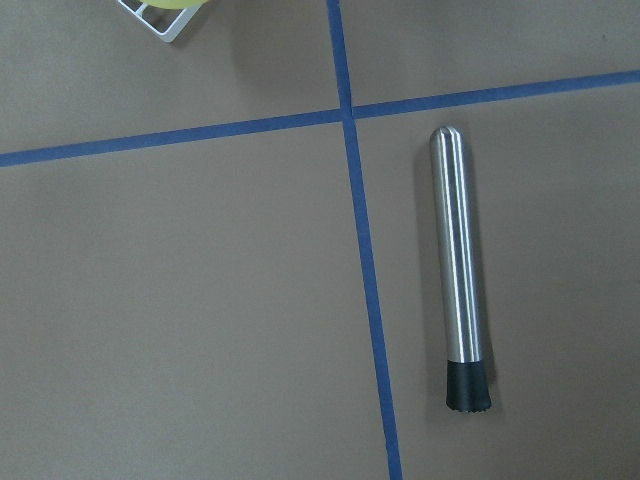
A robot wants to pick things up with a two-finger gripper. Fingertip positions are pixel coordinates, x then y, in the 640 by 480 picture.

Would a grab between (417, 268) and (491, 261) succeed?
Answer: Yes

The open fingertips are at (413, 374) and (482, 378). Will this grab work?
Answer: No

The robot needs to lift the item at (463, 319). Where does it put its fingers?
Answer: [[424, 268], [485, 264]]

